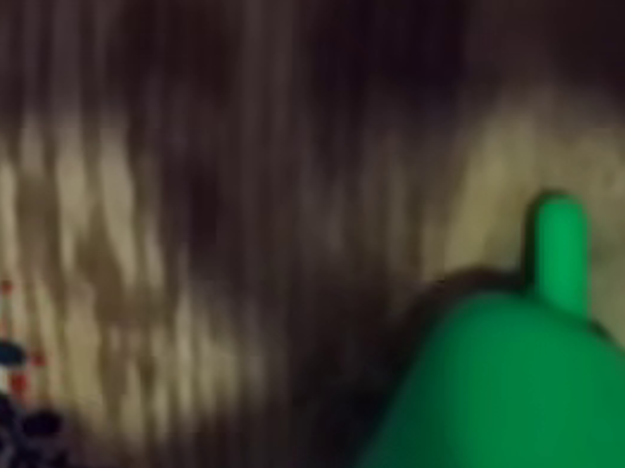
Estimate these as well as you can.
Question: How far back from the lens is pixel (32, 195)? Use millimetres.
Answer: Estimated at 154 mm.

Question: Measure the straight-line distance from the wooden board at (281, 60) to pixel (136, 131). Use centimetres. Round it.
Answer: approx 3 cm

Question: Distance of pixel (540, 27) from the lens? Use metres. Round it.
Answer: Looks like 0.13 m.

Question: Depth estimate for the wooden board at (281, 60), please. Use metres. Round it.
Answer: 0.14 m.

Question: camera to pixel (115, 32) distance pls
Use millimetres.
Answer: Close to 146 mm.

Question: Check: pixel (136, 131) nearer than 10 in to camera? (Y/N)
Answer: Y

